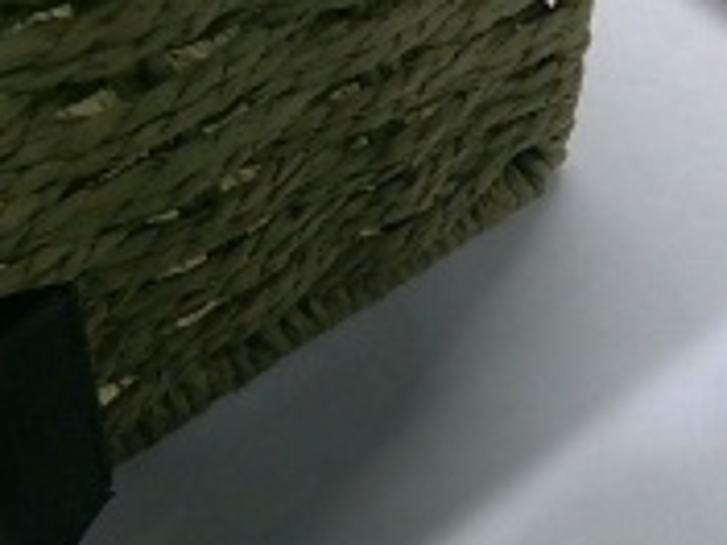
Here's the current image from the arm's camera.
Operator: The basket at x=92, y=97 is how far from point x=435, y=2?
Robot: It's about 39 mm.
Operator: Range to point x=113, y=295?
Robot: Depth: 104 mm.
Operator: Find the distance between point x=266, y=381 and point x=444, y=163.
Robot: Around 40 mm, point to point.
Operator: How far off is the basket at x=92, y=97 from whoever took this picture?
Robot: Depth: 86 mm.
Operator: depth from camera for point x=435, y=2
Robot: About 102 mm from the camera.
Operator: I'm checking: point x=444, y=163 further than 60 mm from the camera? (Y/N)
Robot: Y.
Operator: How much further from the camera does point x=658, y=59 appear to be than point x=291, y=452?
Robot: My estimate is 33 mm.
